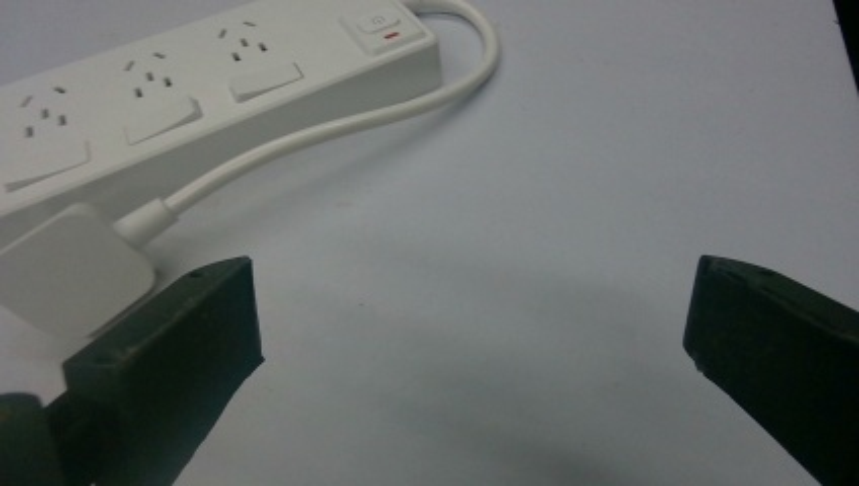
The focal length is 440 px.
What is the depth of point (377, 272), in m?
0.159
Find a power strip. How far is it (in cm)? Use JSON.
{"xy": [124, 122], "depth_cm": 17.8}
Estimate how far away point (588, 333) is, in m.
0.141
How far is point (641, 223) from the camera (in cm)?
16.2
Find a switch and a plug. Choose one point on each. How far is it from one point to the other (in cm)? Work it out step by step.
Switch: at (177, 114), depth ≈ 17.5 cm
Plug: at (75, 276), depth ≈ 13.9 cm
Gap across the image ≈ 6.3 cm
Depth gap = 17.5 - 13.9 = 3.6 cm
Distance = √(gap across the image² + depth gap²) = √(6.3² + 3.6²) = 7.3 cm
